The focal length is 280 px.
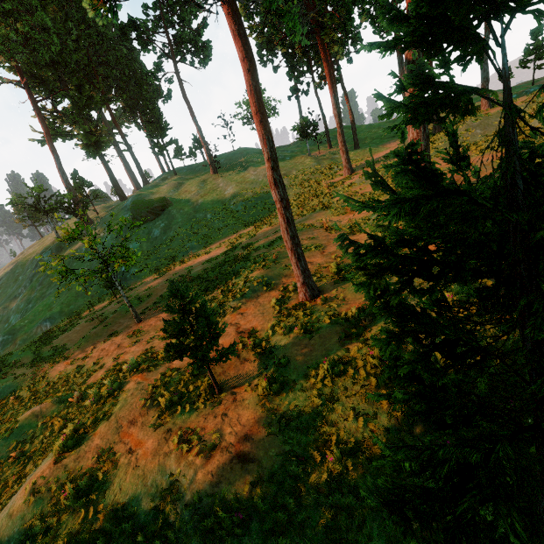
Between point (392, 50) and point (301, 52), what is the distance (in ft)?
148

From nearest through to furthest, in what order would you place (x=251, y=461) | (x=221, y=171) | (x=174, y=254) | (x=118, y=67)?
(x=251, y=461) → (x=174, y=254) → (x=221, y=171) → (x=118, y=67)

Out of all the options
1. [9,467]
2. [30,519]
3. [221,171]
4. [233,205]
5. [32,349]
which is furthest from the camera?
[221,171]

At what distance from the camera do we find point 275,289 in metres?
13.5

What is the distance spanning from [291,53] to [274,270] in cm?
4331

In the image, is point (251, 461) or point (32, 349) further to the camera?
point (32, 349)

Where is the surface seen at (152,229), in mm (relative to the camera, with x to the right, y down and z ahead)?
(-16541, -5960, 39247)

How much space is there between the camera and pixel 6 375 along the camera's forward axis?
19771mm

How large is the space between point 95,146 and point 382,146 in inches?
1950

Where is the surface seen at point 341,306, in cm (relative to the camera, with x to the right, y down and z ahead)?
(244, 121, 983)

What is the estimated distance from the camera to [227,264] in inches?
834

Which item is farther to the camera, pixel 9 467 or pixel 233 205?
pixel 233 205

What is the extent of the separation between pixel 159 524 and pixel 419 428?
219 inches

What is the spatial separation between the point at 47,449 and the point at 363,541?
11002mm

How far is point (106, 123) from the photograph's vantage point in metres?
68.6

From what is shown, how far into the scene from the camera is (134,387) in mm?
9947

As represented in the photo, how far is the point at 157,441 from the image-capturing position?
746cm

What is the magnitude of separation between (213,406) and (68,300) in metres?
34.7

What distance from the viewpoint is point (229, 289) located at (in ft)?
50.6

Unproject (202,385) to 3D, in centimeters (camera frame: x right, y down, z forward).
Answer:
(-220, 360, 892)

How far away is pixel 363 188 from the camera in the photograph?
76.9ft

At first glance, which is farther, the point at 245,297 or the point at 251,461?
the point at 245,297

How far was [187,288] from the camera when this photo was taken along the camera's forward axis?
293 inches
